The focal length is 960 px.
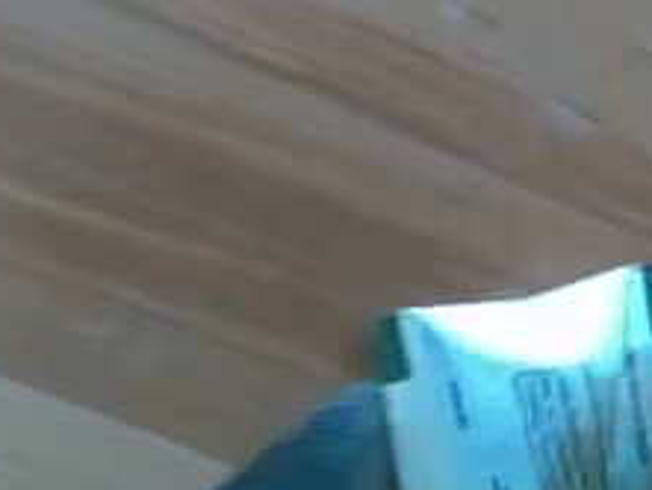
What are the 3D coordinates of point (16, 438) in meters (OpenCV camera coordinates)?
(-0.032, 0.020, 0.105)

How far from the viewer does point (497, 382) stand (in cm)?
9.0

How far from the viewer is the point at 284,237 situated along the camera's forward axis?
0.313 ft

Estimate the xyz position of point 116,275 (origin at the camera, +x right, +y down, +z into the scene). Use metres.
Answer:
(-0.020, 0.003, 0.099)

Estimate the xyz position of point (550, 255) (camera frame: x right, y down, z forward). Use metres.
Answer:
(0.022, 0.001, 0.093)

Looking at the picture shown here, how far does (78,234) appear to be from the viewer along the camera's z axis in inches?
3.85

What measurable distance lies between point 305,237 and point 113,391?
26 mm

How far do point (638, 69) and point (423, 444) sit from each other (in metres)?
0.041

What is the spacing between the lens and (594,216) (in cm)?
9.1

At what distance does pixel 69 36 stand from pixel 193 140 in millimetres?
14

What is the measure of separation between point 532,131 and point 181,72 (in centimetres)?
3.3

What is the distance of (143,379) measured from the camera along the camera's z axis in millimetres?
101

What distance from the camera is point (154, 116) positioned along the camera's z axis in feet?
0.307

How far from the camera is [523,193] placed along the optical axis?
91 millimetres

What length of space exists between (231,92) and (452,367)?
0.109 feet

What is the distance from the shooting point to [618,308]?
92 mm

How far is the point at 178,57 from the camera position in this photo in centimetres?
9.2

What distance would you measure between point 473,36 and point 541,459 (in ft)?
0.132
